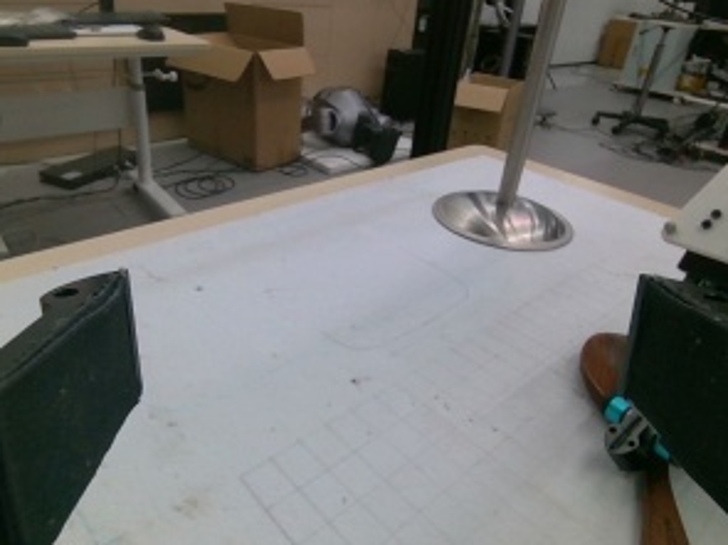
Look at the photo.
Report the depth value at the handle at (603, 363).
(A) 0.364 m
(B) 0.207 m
(A) 0.364 m
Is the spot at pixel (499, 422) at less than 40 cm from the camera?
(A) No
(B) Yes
(B) Yes
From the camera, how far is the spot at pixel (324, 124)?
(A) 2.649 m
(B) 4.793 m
(A) 2.649 m
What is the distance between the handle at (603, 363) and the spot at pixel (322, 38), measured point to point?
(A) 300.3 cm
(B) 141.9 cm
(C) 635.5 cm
(A) 300.3 cm
